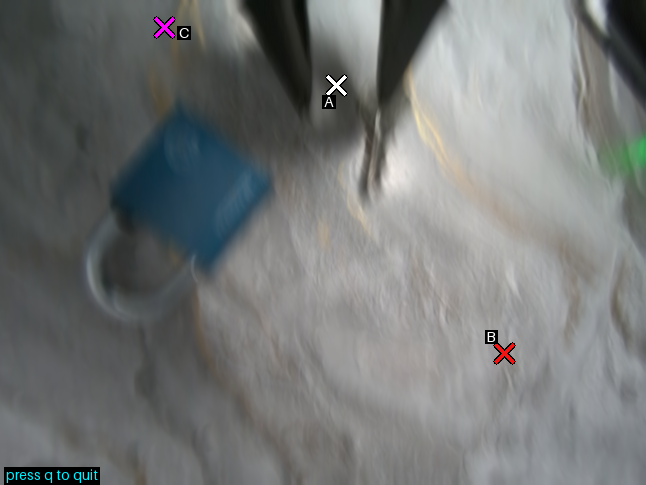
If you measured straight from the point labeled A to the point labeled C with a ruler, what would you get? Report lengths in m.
0.063m
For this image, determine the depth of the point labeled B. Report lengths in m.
0.116m
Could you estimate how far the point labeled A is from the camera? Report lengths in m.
0.108m
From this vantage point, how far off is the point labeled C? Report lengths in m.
0.101m
